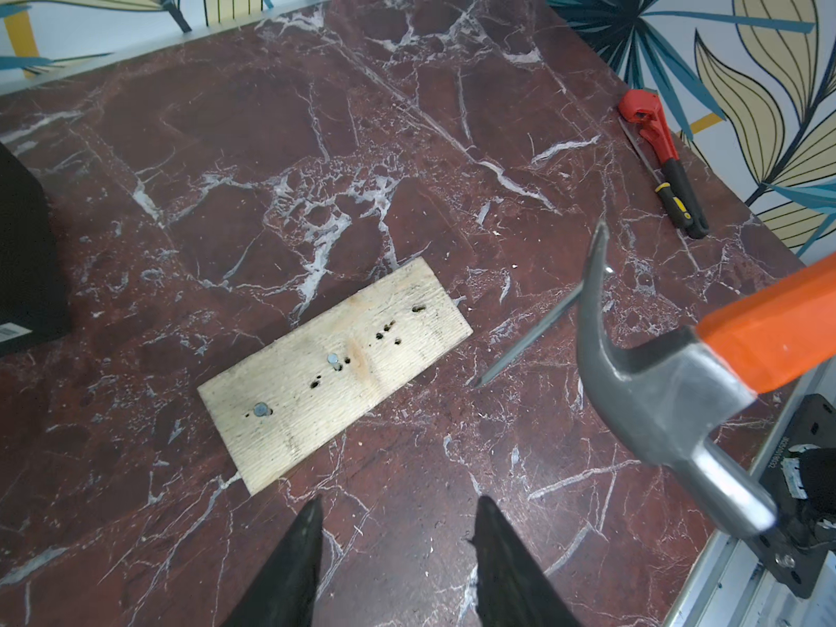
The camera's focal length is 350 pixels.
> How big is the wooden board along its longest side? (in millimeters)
198 mm.
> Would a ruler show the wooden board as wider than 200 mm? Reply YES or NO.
NO.
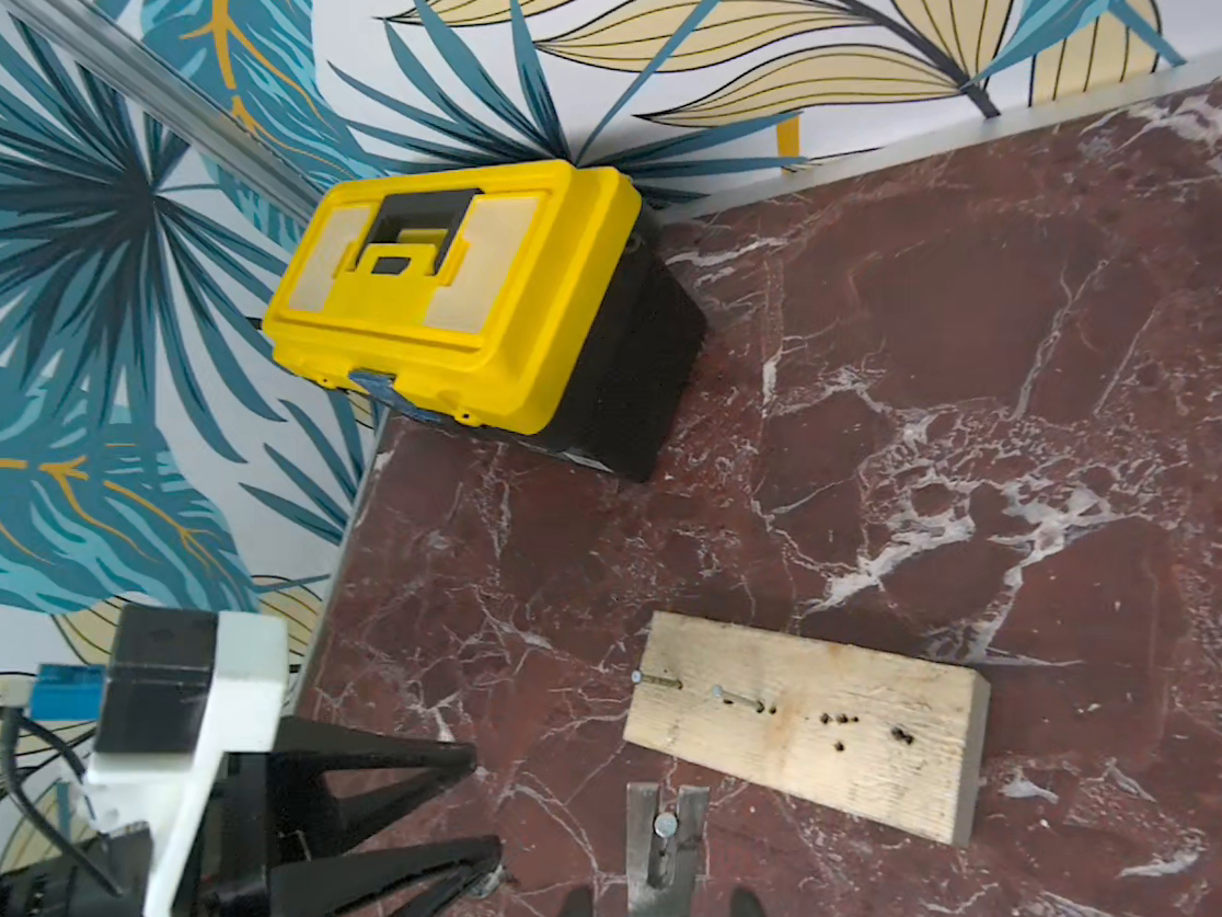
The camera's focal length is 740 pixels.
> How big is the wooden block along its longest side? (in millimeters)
203 mm.
